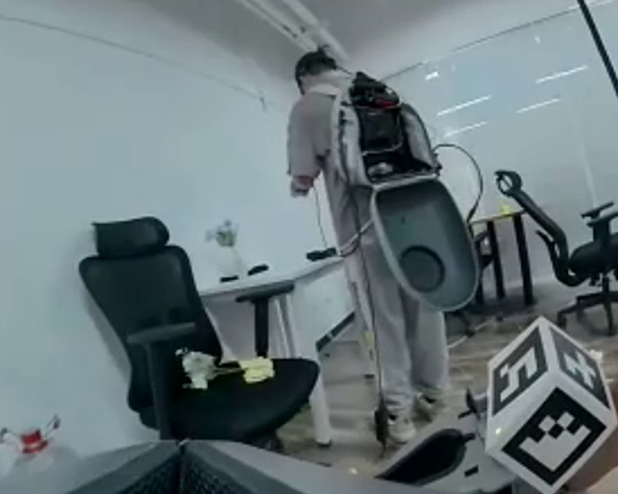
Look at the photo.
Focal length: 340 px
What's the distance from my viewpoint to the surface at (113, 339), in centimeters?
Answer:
113.8 cm.
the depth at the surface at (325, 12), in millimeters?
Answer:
3825 mm.
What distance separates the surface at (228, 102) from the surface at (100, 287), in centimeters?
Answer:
195.8 cm.
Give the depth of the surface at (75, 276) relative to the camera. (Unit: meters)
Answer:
1.046 m.
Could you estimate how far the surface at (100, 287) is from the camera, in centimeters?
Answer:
101.2 cm.
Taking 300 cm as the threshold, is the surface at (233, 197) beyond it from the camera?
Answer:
No.
